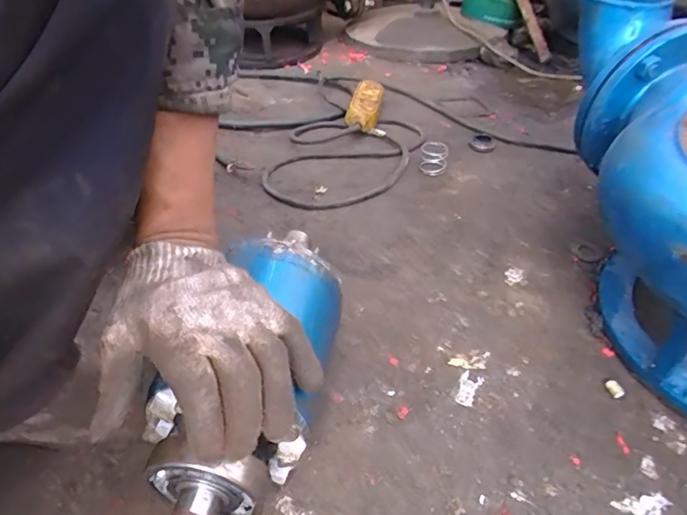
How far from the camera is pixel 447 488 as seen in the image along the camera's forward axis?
0.419 meters

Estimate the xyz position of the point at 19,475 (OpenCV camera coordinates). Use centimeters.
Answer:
(-28.2, 19.0, 42.7)

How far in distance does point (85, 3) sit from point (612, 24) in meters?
0.606

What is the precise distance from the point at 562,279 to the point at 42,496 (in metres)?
0.586

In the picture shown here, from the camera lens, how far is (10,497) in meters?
0.415

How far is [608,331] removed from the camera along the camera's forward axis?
53.4 centimetres

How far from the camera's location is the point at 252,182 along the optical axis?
78.5 centimetres

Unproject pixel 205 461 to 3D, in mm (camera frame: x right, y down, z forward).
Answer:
(-89, 131, 315)

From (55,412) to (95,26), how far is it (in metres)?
0.329

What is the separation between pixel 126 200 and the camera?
324mm

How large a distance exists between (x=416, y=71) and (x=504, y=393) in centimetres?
93.1

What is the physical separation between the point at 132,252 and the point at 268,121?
656mm

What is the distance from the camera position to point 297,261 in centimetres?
44.5

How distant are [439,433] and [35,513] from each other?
0.350 meters

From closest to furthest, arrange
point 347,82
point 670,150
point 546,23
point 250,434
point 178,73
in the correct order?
point 250,434 → point 178,73 → point 670,150 → point 347,82 → point 546,23

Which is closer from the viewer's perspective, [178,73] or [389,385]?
[178,73]

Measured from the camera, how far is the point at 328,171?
0.816 metres

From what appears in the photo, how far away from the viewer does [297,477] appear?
0.422m

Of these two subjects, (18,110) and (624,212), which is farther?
(624,212)

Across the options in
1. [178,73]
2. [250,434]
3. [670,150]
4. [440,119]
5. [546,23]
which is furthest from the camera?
[546,23]

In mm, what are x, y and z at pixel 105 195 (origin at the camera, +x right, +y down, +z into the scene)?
(-150, -39, 309)

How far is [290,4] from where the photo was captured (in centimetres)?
118.4
